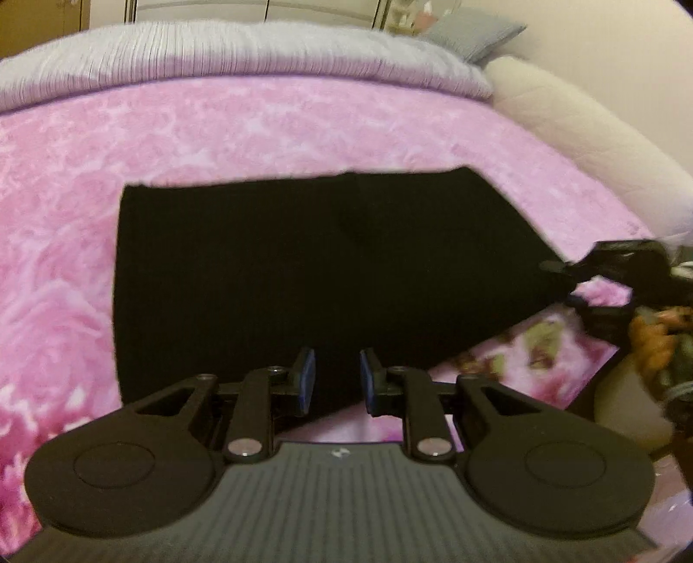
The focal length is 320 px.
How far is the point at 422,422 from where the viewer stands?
0.069 m

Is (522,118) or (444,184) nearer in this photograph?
(444,184)

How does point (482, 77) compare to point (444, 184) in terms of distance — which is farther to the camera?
point (482, 77)

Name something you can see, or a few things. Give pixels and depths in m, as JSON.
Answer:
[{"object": "blanket", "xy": [216, 129], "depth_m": 0.455}, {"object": "quilt", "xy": [238, 56], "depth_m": 0.683}, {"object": "folded garment", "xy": [312, 277], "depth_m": 0.230}]

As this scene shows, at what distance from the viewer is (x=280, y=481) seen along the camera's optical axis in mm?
50

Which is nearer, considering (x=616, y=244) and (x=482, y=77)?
(x=616, y=244)

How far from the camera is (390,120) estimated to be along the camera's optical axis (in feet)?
2.101

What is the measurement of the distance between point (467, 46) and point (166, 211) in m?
1.367

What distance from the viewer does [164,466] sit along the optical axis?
0.159ft

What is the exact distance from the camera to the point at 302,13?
5.390 ft

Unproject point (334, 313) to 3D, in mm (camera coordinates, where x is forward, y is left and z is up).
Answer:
(211, 4, -25)

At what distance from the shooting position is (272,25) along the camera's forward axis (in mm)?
825

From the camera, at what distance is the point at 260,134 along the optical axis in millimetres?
466

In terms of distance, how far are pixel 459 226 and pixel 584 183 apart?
0.749 meters

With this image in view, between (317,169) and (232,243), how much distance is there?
212 millimetres

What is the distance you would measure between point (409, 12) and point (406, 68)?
1254 mm

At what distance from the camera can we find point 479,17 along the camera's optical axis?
39.68 inches

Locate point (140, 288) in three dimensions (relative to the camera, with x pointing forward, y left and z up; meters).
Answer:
(0.199, 0.142, -0.009)
